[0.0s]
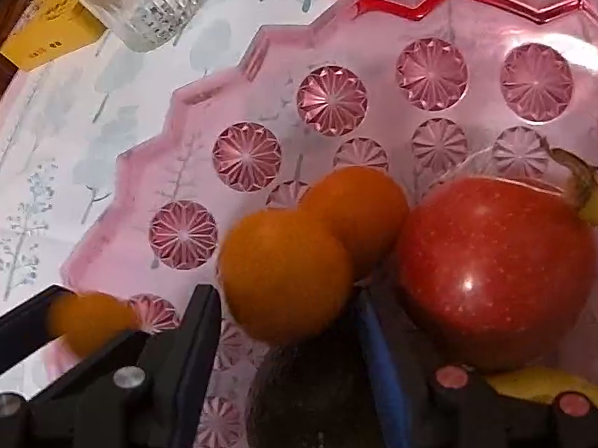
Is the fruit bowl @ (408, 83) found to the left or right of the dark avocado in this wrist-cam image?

right

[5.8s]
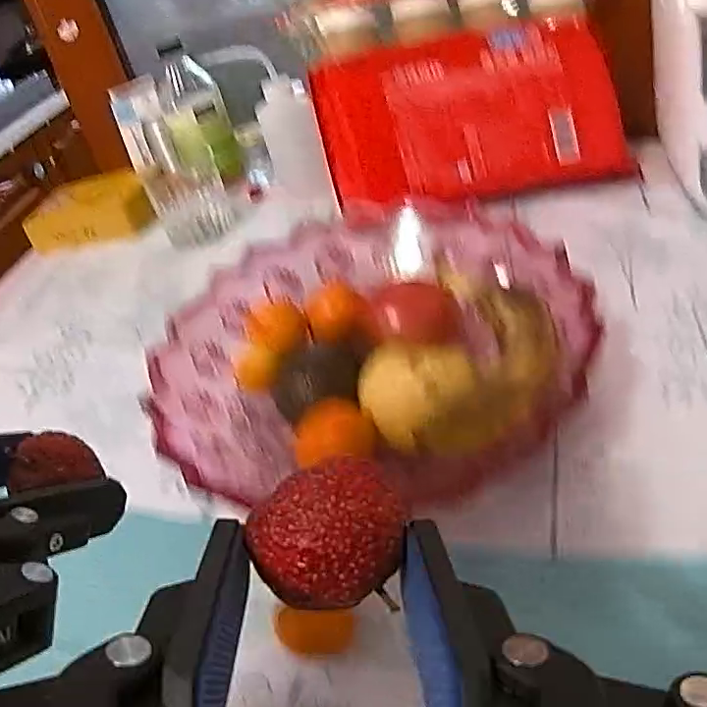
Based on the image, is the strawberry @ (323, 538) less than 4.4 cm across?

yes

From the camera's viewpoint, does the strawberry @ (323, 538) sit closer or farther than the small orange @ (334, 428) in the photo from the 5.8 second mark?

closer

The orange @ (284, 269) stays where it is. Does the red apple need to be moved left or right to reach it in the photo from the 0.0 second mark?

left

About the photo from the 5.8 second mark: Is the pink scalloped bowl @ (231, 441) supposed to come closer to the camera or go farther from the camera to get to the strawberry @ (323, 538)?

closer

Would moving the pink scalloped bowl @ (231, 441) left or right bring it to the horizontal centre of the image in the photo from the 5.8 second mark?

right

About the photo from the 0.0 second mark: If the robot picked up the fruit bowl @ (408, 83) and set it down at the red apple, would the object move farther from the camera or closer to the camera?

closer

